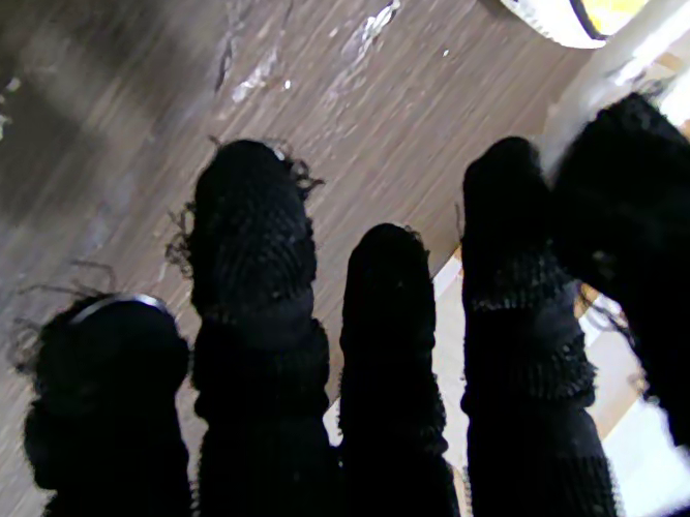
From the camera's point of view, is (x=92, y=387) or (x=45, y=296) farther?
(x=45, y=296)

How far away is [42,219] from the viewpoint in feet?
0.389

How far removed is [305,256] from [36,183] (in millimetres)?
60

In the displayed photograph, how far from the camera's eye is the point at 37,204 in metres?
0.115

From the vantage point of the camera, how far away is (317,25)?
6.01 inches

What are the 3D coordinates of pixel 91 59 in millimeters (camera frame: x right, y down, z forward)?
(-47, -37, 103)

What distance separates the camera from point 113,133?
11.9 cm

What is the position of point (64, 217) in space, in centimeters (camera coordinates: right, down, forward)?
(-6.2, -0.9, 12.3)

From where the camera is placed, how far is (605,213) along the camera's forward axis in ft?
0.237

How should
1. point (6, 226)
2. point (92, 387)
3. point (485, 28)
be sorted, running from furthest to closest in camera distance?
point (485, 28), point (6, 226), point (92, 387)

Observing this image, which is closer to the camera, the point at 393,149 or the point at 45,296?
the point at 45,296

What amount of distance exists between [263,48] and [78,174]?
0.055 m

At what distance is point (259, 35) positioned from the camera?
0.137 metres

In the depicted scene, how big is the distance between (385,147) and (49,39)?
0.166 m

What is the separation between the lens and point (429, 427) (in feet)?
0.398

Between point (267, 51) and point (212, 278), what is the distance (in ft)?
0.267

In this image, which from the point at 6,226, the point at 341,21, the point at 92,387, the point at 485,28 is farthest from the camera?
the point at 485,28

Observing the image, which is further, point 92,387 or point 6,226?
point 6,226

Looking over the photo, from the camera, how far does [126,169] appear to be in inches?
5.08

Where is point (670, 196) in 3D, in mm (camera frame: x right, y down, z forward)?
(39, -7, 67)

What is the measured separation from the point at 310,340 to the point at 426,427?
0.129ft

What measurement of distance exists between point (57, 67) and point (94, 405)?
60 millimetres

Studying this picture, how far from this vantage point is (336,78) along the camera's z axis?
0.178 m
